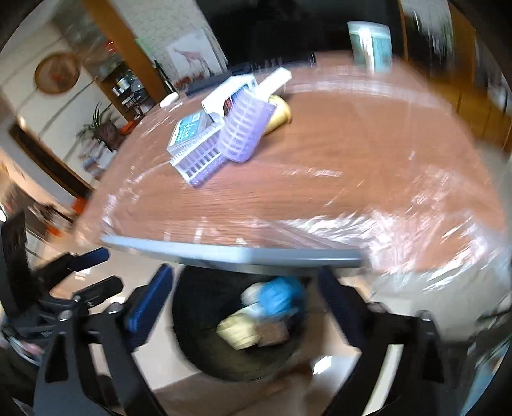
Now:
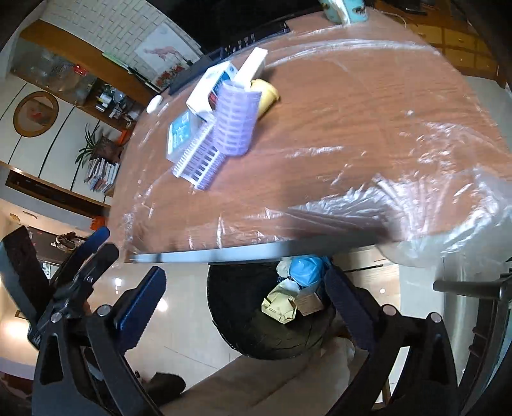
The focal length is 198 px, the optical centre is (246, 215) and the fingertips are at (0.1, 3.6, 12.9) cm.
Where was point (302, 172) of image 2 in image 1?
[297, 189]
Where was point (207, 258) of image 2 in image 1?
[182, 252]
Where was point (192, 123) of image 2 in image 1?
[201, 123]
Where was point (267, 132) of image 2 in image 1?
[271, 147]
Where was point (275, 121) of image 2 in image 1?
[281, 139]
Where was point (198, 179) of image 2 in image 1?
[192, 175]
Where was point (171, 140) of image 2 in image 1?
[176, 135]
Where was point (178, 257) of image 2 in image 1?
[152, 246]
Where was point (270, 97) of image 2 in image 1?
[282, 116]
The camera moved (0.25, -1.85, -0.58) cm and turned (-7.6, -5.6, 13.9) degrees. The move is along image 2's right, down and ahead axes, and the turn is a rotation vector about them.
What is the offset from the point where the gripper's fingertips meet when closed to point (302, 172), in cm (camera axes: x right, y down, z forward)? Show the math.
Same point in image 1: (297, 189)
Lens distortion: small
Without the rotation = (297, 189) rotated by (7.6, 5.6, -13.9) degrees = (308, 146)
Parallax in y = 146 - 172 = -26 px
Pixels from centre = 146 - 215 = -69 px
Depth = (focal length * move down - pixels from centre * move ahead) / parallax = (198 * (-1.85) - (-69) * (-0.58)) / (-26) = (-366.3 - 40.02) / (-26) = -406.32 / (-26) = 15.6 cm
Right of the camera ≈ 4.7 cm
Down from the camera ≈ -3.6 cm
From the fingertips = (right, down, depth) - fingertips = (4.7, -3.6, 15.6) - (0.1, 3.6, 12.9) = (4.6, -7.2, 2.7) cm
Would the fingertips close on that exact spot? no
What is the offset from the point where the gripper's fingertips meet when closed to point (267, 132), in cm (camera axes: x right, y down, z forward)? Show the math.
Same point in image 1: (271, 147)
Lens distortion: too large to triangulate
Estimated depth ≈ 19.9 cm
Right of the camera ≈ 2.2 cm
Down from the camera ≈ -9.0 cm
From the fingertips = (right, down, depth) - fingertips = (2.2, -9.0, 19.9) - (0.1, 3.6, 12.9) = (2.1, -12.6, 7.0) cm
Would the fingertips close on that exact spot? no
